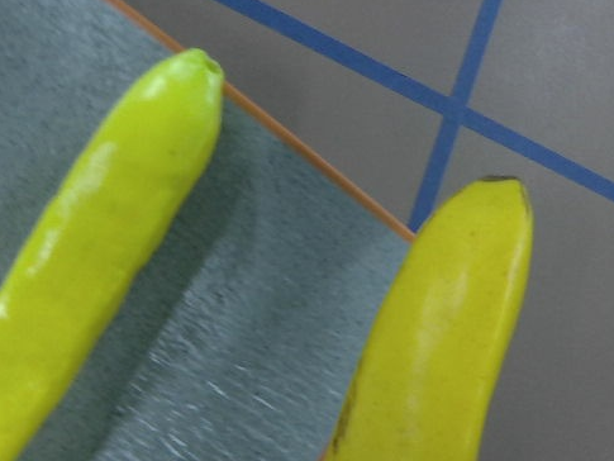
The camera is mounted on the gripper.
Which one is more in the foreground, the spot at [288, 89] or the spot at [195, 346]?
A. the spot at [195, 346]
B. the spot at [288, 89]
A
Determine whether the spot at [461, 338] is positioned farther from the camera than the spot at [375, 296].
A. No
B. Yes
A
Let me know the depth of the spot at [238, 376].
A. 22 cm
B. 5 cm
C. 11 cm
A
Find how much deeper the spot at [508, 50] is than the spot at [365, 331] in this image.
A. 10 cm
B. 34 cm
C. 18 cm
A
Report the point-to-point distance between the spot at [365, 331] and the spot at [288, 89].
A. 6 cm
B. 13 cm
B
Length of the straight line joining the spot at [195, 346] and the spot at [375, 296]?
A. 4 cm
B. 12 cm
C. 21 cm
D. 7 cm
D
